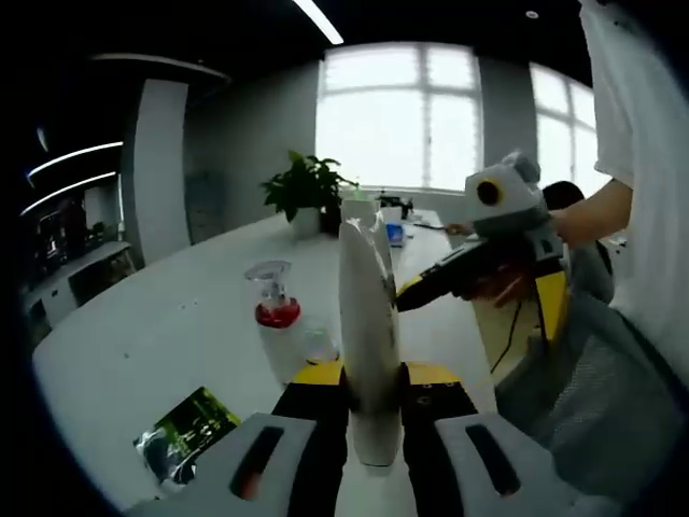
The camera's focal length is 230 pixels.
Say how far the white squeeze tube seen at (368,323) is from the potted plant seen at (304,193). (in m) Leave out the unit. 0.875
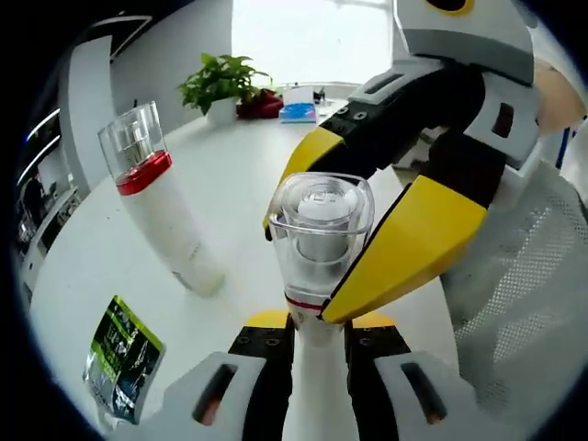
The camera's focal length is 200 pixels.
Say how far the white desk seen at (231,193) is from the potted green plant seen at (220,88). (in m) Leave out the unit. 0.577
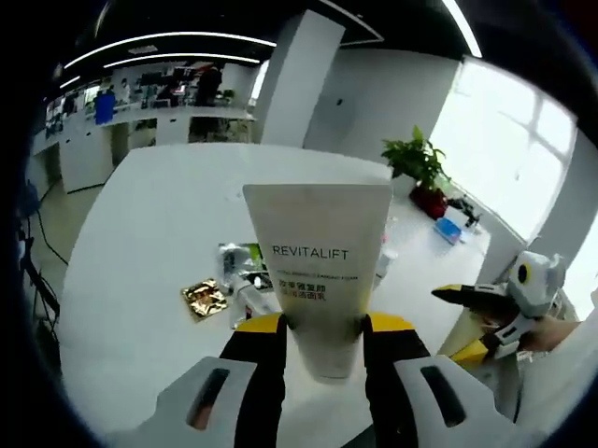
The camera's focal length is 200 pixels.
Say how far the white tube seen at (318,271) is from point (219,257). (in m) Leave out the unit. 0.316
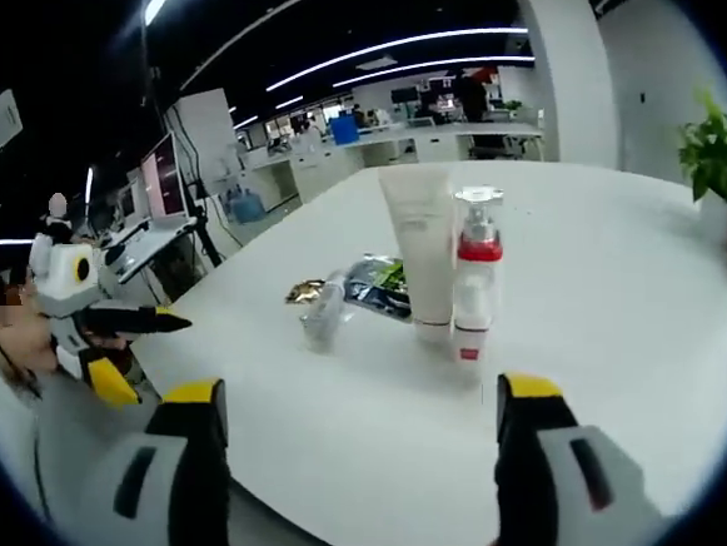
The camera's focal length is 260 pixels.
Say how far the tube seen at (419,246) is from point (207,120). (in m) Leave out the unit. 4.953
